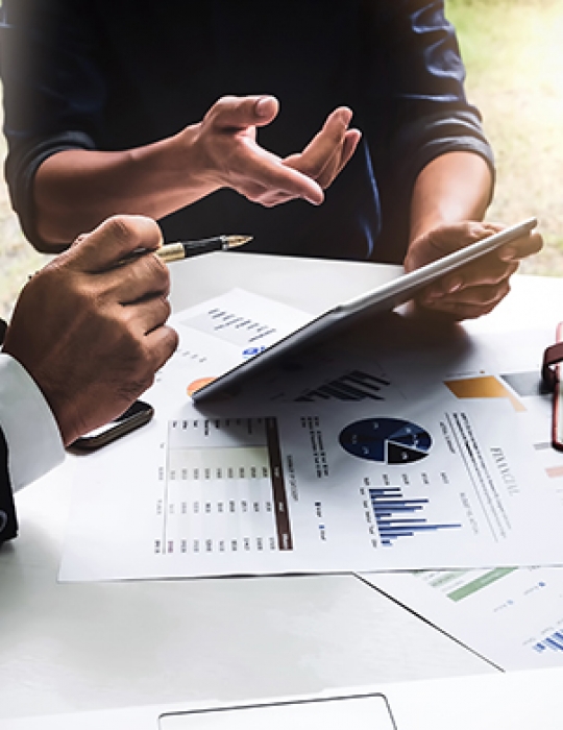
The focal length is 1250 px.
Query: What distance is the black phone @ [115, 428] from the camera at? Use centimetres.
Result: 74.2 cm.
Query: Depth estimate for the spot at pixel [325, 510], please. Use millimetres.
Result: 680 mm.
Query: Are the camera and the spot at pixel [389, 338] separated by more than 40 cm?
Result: Yes.
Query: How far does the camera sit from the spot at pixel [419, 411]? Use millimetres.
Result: 773 mm.
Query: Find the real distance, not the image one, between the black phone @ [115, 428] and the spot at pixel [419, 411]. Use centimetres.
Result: 18.6 cm.
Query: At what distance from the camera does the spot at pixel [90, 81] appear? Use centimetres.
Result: 109.8 cm.
